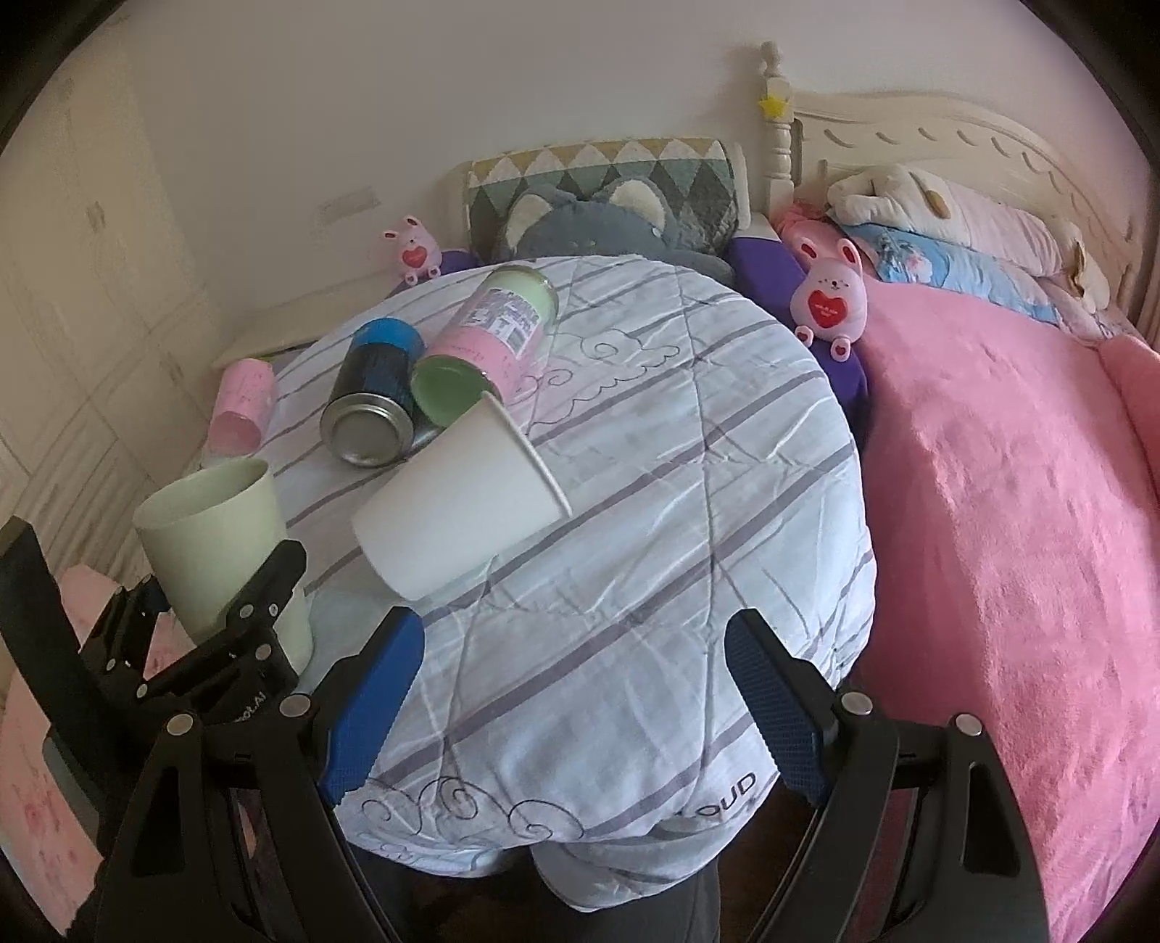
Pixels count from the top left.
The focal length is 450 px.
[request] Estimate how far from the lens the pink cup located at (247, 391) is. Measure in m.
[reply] Estimated at 0.321 metres.
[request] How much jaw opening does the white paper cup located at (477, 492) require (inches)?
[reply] 2.3 inches or so.
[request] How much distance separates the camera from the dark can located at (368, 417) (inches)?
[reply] Estimated at 10.3 inches.
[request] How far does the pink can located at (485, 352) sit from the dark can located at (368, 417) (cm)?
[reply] It's about 8.5 centimetres.
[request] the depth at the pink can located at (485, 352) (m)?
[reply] I'd say 0.262 metres.
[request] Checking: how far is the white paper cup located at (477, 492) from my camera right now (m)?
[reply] Close to 0.188 metres.
